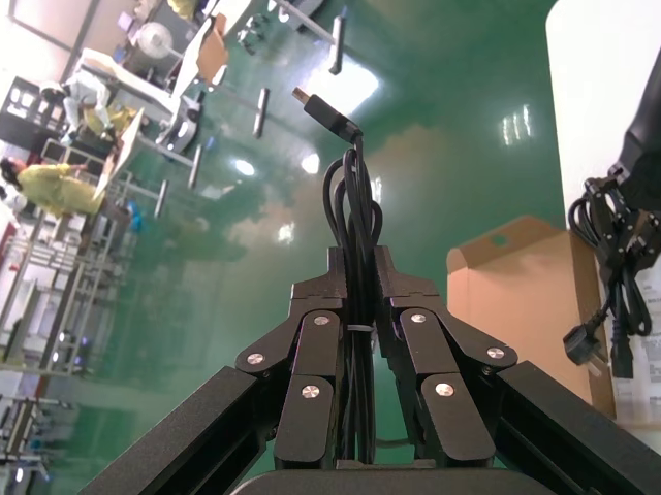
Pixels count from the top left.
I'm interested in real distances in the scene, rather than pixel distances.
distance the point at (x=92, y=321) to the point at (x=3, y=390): 1.23 metres.
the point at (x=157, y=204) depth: 4.98 metres.
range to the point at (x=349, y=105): 2.56 metres.
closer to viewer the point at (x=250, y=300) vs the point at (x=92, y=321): The point at (x=250, y=300).
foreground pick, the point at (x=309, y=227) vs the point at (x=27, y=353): The point at (x=309, y=227).
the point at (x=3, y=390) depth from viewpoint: 5.31 metres.
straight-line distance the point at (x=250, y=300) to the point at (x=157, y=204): 2.81 metres.
